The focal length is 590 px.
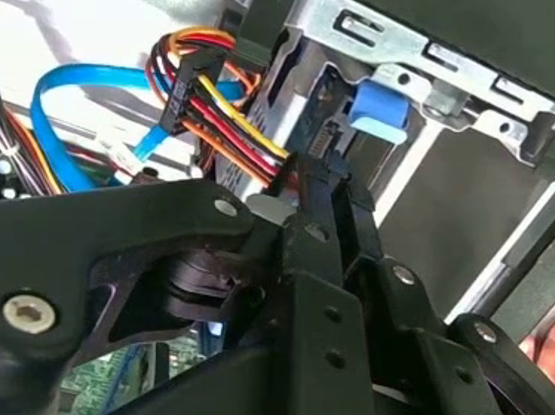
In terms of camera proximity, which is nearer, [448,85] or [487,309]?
[448,85]

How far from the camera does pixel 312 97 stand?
174mm

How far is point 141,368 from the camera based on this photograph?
354 mm

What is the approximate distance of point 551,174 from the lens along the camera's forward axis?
0.170 m

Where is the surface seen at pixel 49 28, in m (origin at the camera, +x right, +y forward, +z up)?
(-0.114, 0.298, 0.089)

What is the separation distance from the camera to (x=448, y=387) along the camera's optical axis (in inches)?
3.40

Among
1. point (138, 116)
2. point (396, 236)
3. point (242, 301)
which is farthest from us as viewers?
point (138, 116)

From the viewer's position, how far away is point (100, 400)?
413mm

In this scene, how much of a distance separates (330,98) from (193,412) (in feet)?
0.396

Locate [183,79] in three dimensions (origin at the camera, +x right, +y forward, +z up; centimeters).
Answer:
(-2.5, 16.0, 3.4)

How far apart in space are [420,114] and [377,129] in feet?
0.059

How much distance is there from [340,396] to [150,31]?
267 mm

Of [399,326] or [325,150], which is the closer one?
[399,326]

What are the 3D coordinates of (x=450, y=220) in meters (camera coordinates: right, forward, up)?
(0.073, 0.248, -0.005)

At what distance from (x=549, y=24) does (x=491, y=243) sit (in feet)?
0.265

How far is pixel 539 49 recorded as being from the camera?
14.7 cm

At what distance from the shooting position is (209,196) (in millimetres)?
112

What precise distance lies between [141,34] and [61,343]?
10.33 inches

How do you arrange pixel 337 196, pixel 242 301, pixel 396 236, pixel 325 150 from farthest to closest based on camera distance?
pixel 396 236, pixel 325 150, pixel 337 196, pixel 242 301

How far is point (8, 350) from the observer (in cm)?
6.3

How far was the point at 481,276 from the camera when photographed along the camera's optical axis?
0.191 meters

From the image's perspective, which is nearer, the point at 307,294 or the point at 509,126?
the point at 307,294

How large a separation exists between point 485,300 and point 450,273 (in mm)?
31
